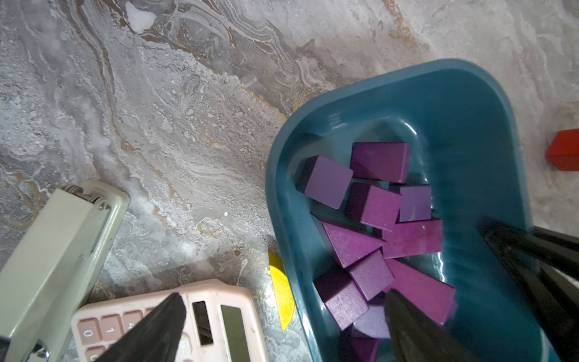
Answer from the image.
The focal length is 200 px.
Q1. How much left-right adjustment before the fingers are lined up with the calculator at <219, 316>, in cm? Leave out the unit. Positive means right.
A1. -4.7

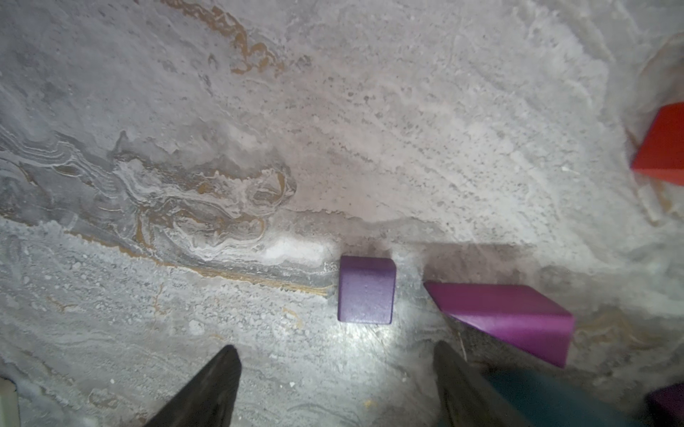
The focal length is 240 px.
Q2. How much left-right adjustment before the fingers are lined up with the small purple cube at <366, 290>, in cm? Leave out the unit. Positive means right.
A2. 1.5

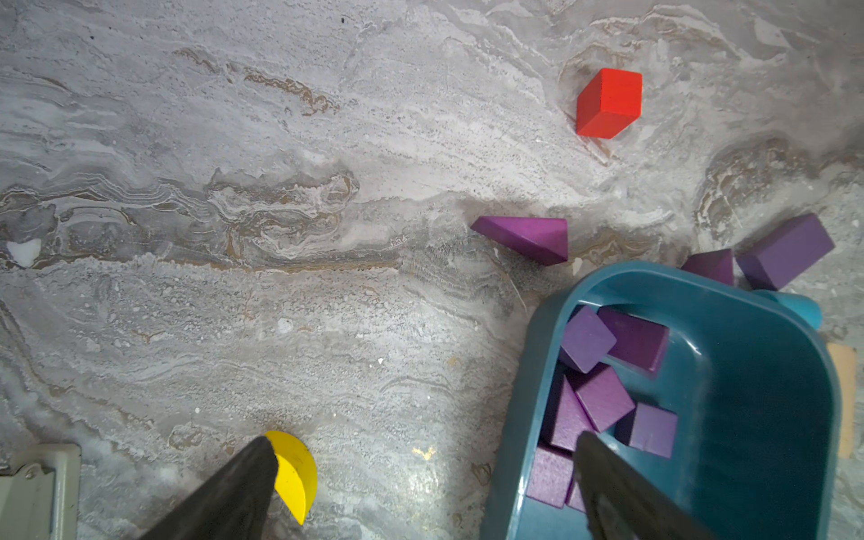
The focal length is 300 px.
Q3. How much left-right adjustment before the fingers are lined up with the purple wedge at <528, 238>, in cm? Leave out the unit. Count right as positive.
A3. 6.6

